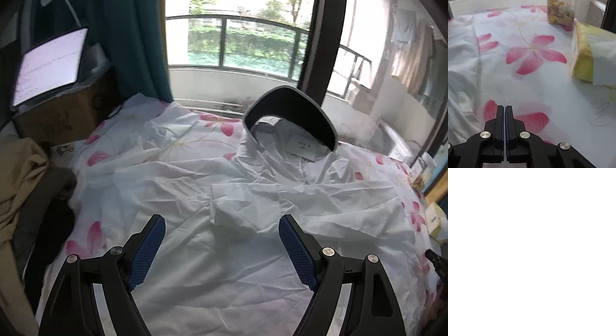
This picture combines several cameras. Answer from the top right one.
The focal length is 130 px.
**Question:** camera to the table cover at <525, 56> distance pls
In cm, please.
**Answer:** 20.1 centimetres

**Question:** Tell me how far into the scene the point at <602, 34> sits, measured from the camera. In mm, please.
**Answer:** 164 millimetres

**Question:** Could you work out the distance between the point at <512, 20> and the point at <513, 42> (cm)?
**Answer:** 10.3 centimetres

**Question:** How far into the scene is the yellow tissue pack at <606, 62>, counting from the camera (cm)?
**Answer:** 13.3 centimetres

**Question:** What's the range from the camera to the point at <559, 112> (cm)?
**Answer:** 14.6 centimetres

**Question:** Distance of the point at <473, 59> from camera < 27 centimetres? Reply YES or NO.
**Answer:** YES

